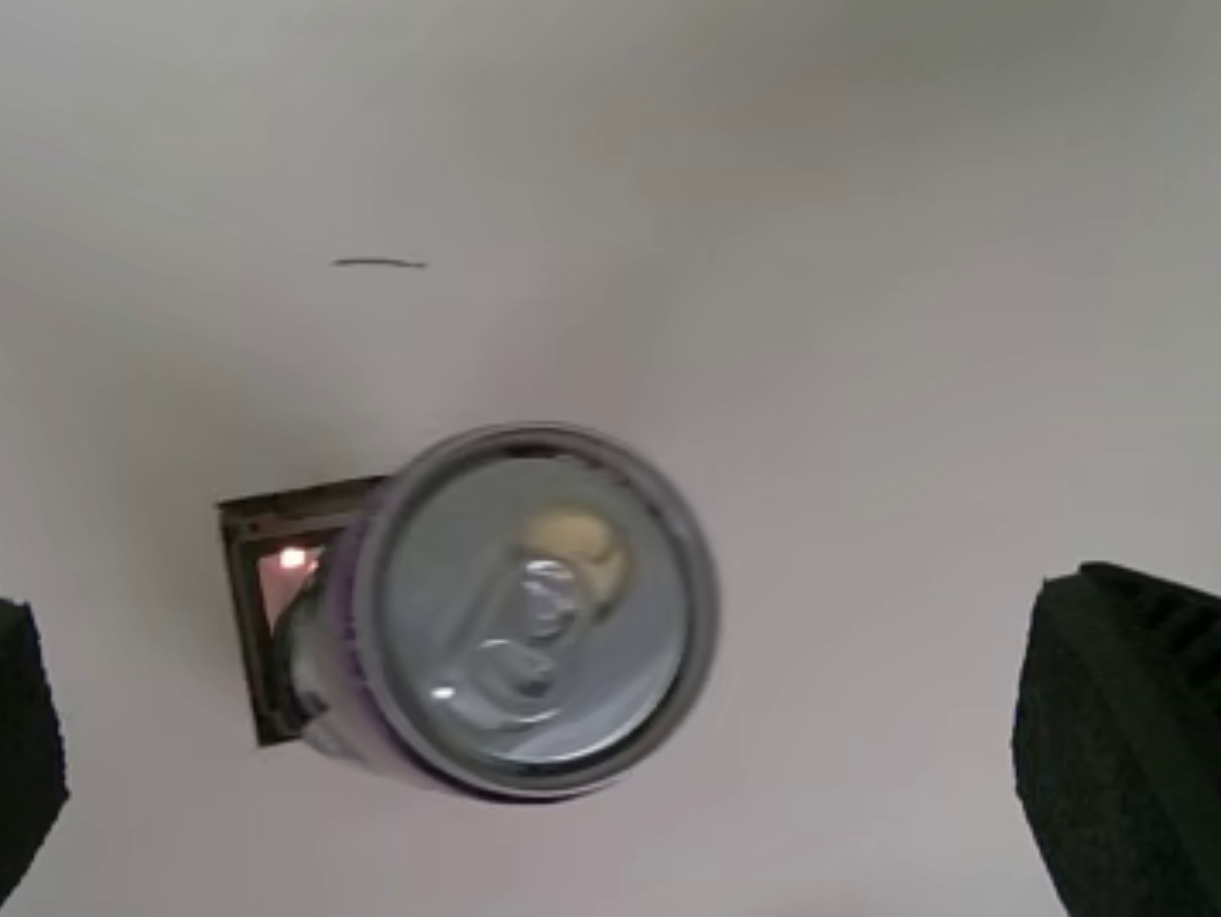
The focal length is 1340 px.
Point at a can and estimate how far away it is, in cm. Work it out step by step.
Location: (504, 634)
Edges: (458, 788), (548, 426)
Size in the image = √((548 - 458)² + (788 - 426)²) = 373 px
Real size ≈ 5.4 cm
Depth = focal length · real size / size in the image = 1340 · 5.4 / 373 = 19.4 cm
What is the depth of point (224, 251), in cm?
33.7
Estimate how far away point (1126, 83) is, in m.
0.440
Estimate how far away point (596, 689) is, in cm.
19.4
